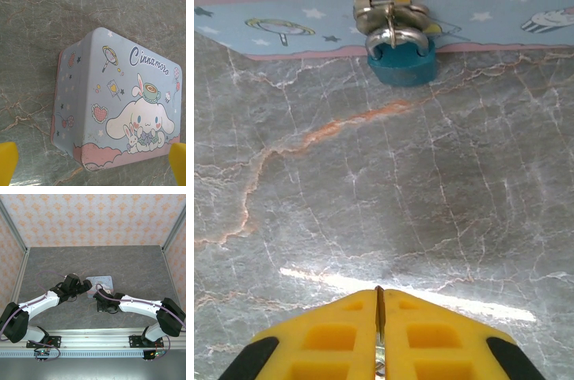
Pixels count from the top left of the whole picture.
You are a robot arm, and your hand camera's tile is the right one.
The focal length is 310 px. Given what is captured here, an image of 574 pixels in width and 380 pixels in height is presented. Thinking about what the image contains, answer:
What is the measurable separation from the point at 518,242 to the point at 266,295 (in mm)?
127

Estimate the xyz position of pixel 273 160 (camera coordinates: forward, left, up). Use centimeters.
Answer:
(15.3, 5.5, 1.5)

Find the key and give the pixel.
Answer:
(378,310)

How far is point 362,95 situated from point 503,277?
0.337 feet

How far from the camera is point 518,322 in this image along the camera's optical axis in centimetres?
13.7

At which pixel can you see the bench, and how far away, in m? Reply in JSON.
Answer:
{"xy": [362, 198], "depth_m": 0.145}

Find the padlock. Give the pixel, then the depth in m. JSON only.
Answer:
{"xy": [400, 63], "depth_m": 0.111}

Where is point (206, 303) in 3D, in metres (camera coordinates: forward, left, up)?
(0.169, 0.098, -0.063)

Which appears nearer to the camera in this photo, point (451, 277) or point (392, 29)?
point (392, 29)

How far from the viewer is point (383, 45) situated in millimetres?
111

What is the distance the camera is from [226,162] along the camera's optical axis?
158mm

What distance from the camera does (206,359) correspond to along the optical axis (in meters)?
0.173

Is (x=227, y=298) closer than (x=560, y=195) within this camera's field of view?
No

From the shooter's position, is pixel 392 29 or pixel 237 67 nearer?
pixel 392 29

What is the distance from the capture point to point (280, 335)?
0.213 feet

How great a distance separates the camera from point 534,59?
0.125 m

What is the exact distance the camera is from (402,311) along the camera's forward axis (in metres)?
0.076

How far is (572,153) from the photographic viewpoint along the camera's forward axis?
0.126 meters

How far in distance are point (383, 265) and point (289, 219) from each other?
5.2 cm

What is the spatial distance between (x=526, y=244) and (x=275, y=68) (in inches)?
5.56
